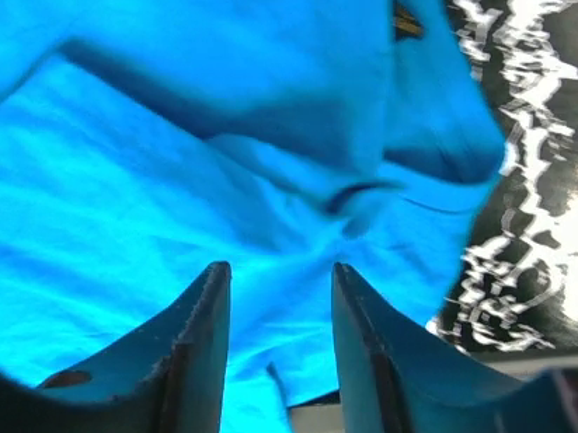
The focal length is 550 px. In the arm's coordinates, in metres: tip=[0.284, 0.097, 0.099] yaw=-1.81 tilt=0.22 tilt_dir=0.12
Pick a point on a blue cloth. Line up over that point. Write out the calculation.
Blue cloth: pixel (119, 76)
Where the gripper would land: (297, 124)
Error right in the image: about -0.066 m
Error up in the image: about 0.021 m
Image right, in the arm's axes = (cos(yaw), sin(yaw)) = (cos(-1.81), sin(-1.81)) = (-0.237, -0.972)
Image up, in the arm's axes = (-sin(yaw), cos(yaw)) = (0.972, -0.237)
Move = error right * image right + error up * image up = -0.066 * (-0.237, -0.972) + 0.021 * (0.972, -0.237) = (0.036, 0.059) m
New position = tip + move = (0.284, 0.097) + (0.036, 0.059) = (0.320, 0.156) m
Length of the move = sqrt(0.036^2 + 0.059^2) = 0.069 m
Already lined up (within 0.02 m)? 0.069 >= 0.02, so no
